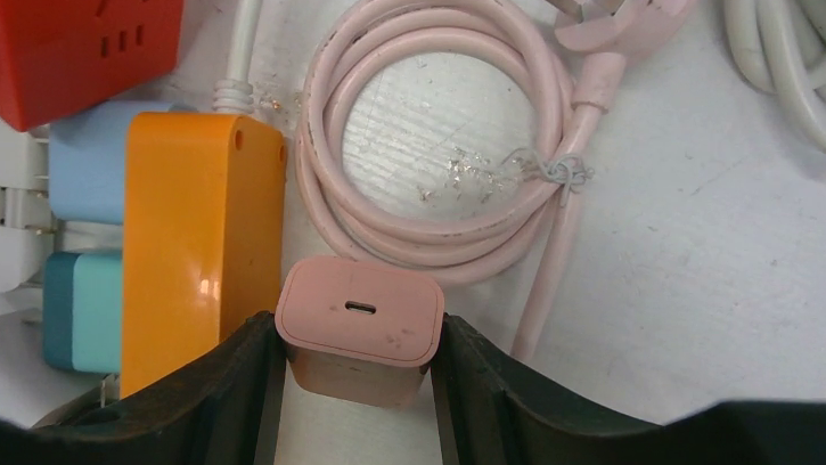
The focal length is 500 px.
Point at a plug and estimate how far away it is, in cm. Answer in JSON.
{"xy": [359, 326], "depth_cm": 12.5}
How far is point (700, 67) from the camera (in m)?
0.157
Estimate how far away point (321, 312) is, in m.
0.126
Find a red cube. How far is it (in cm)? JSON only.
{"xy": [35, 43], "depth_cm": 12.4}
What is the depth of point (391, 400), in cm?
14.7
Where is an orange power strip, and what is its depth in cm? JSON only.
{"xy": [197, 244], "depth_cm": 13.4}
